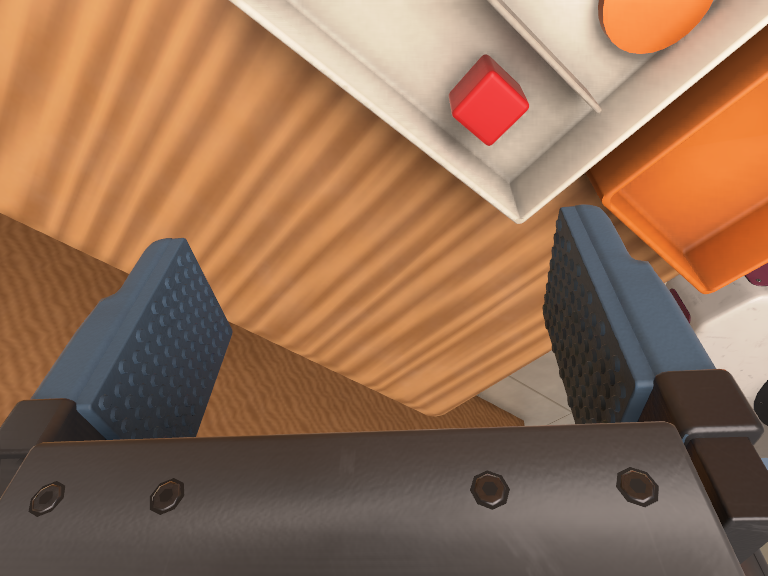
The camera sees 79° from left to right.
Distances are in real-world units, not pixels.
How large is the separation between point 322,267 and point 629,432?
1.034 feet

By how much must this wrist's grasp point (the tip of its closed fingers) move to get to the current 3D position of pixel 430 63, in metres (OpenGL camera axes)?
(0.028, 0.119, -0.125)

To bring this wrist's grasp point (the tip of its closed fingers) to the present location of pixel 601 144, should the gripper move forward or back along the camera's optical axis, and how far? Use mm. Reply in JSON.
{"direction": "forward", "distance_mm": 117}

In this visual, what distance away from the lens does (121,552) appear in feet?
0.19

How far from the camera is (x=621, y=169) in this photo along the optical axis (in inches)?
10.32

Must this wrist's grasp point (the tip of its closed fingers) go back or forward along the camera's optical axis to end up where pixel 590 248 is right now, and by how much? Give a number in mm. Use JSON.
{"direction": "back", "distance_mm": 31}

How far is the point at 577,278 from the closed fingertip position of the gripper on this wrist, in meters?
0.05

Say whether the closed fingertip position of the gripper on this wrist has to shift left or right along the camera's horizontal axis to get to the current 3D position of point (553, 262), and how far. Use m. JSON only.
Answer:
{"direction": "right", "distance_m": 0.046}

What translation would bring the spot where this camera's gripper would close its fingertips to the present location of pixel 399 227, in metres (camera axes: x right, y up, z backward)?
(0.014, 0.040, -0.205)

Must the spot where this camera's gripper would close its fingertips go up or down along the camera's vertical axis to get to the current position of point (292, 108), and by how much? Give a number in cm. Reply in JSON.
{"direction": "up", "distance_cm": 10.4}

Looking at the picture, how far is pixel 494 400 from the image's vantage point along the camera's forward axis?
5.906ft

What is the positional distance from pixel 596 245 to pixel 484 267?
26.2 cm

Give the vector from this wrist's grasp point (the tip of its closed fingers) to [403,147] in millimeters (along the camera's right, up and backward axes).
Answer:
(15, 85, -163)

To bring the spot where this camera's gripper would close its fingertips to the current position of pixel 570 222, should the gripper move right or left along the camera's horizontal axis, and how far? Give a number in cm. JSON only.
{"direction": "right", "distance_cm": 4.6}

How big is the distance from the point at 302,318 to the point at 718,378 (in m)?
0.36

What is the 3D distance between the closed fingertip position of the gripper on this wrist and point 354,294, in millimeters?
254

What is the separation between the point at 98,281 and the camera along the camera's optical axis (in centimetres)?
107.9

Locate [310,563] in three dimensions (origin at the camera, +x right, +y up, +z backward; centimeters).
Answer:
(-0.9, -3.3, -5.6)

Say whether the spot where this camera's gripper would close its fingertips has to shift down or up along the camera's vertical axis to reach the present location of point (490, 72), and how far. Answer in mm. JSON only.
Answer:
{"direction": "up", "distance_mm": 103}

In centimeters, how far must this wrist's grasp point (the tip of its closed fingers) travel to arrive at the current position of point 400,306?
26.2
